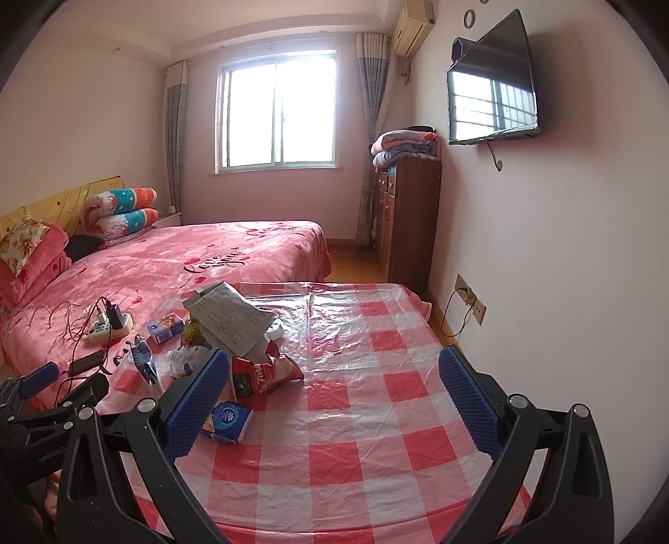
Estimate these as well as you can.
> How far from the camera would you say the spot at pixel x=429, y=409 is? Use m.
around 0.303 metres
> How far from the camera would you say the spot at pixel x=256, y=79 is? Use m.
around 2.205 metres
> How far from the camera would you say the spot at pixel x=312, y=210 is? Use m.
around 2.741 metres
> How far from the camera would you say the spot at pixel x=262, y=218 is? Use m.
around 2.786 metres
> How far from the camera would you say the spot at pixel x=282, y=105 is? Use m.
around 2.352 metres
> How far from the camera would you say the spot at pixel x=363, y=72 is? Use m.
around 2.001 metres
